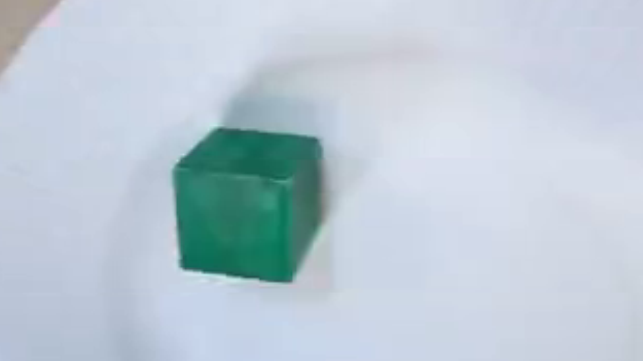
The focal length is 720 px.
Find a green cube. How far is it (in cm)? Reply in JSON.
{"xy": [247, 202], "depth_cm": 12.2}
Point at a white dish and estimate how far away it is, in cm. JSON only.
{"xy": [641, 135], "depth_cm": 13.3}
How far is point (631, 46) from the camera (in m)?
0.123
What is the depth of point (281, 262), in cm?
12.6
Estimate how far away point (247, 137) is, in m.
0.138
